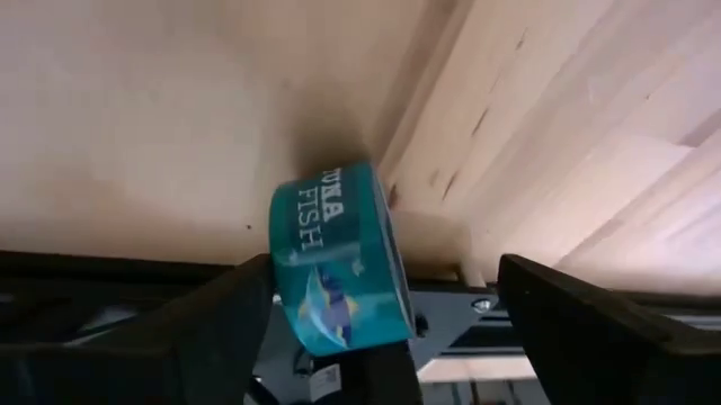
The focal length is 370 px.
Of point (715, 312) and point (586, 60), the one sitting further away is point (715, 312).
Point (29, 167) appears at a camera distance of 12 cm.
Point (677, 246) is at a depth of 23 cm.
